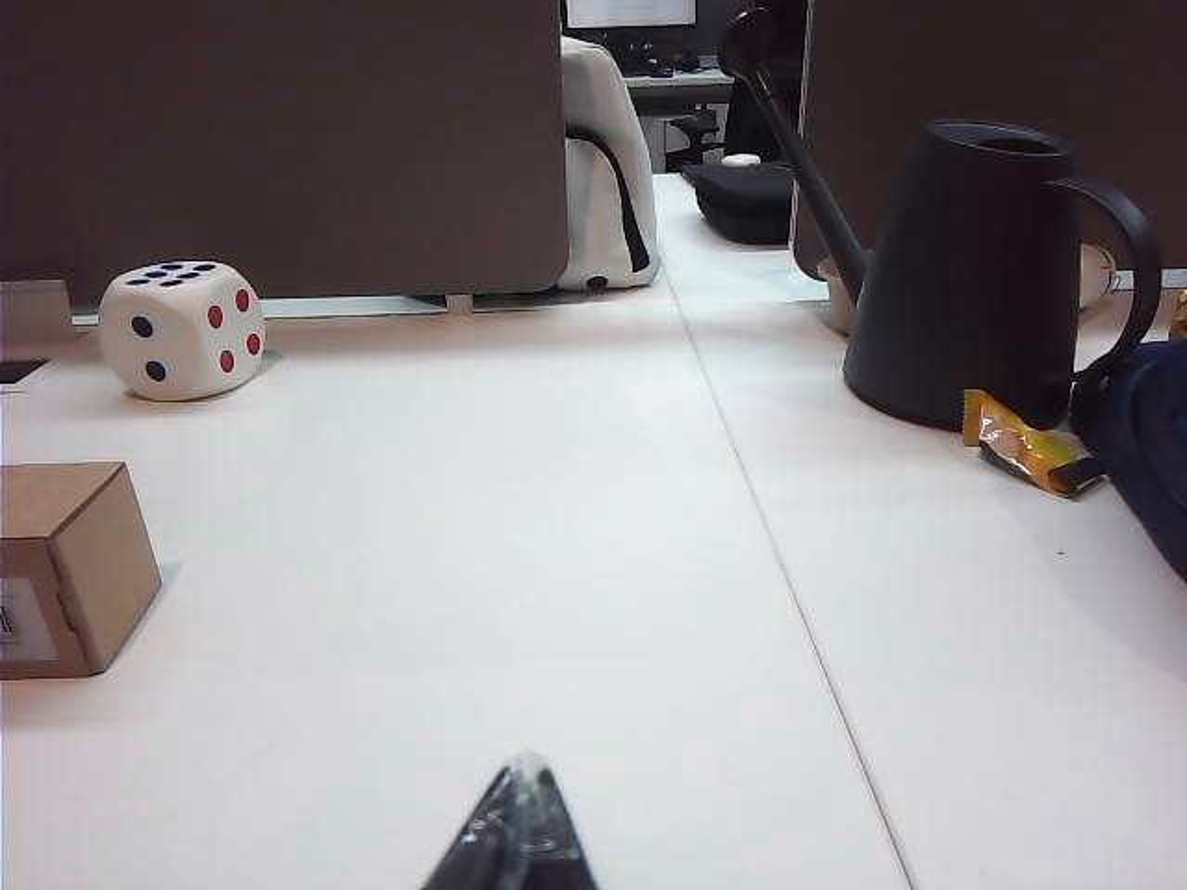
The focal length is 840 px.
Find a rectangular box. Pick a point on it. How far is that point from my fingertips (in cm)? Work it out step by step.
Where the fingertips would meet: pixel (525, 770), depth: about 9.6 cm
Rectangular box: pixel (80, 579), depth: about 33.7 cm
Ahead = object depth - fingertip depth = 33.7 - 9.6 = 24.1 cm
Right of the fingertips: about -19.9 cm
Down from the fingertips: about 1.7 cm
Total distance = sqrt(ahead^2 + right^2 + down^2) = sqrt(24.1^2 + (-19.9)^2 + 1.7^2) = 31.3 cm
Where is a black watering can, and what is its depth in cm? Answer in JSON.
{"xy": [967, 295], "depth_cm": 50.2}
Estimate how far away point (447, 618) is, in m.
0.38
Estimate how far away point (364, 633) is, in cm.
36.8
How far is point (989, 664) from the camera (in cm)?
34.2
